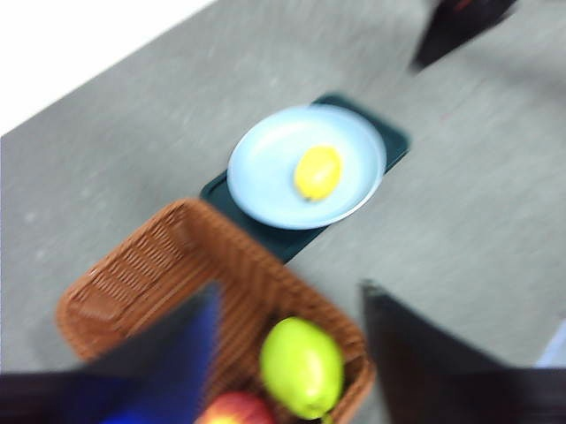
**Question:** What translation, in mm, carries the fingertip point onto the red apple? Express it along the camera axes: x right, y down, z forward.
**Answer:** (-46, 133, 198)

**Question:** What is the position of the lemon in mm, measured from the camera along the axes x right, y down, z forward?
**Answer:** (37, -54, 489)

